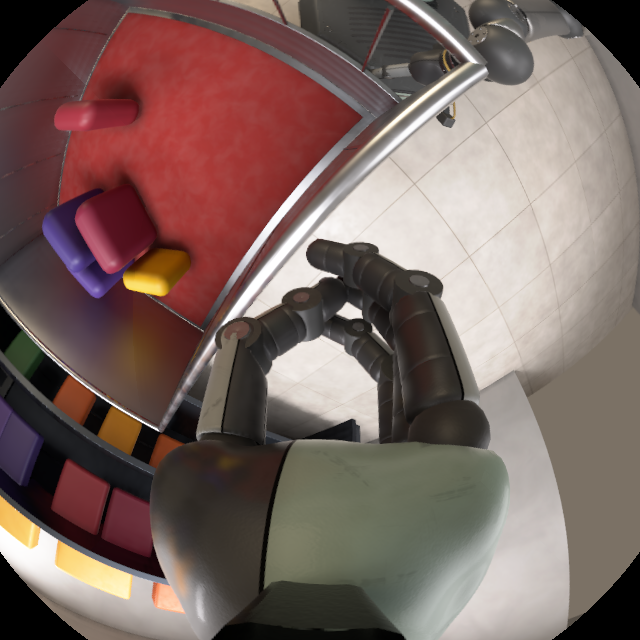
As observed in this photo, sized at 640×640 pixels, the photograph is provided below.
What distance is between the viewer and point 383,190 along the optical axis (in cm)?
81.5

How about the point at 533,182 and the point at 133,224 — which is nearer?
the point at 133,224

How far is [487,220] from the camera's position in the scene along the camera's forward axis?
2.719 ft

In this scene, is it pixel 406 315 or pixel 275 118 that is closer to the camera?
pixel 406 315

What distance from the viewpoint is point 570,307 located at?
3.494 ft

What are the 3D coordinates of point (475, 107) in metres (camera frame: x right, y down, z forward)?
(0.606, -0.828, 0.515)

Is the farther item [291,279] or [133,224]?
[291,279]

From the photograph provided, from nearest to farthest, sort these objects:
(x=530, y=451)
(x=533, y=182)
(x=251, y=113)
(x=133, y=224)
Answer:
(x=251, y=113) < (x=133, y=224) < (x=533, y=182) < (x=530, y=451)

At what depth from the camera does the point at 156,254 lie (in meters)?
0.57

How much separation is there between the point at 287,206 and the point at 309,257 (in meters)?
0.51

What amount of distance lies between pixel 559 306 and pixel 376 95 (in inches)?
71.45

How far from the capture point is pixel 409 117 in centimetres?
10.7

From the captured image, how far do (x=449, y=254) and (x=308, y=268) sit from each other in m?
0.67

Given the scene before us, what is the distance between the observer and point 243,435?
0.06 meters

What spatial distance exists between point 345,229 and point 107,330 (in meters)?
0.98

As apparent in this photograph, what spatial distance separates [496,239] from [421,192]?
0.46 meters

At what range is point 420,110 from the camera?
102 millimetres

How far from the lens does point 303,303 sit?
0.352 ft

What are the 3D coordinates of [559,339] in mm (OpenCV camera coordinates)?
(2018, 164, 1276)

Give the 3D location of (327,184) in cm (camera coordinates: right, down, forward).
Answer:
(0.5, -9.4, 14.8)

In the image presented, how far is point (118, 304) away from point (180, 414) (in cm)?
106.7

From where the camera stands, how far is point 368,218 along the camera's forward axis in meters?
0.90

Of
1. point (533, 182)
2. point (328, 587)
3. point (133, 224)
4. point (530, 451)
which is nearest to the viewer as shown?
point (328, 587)
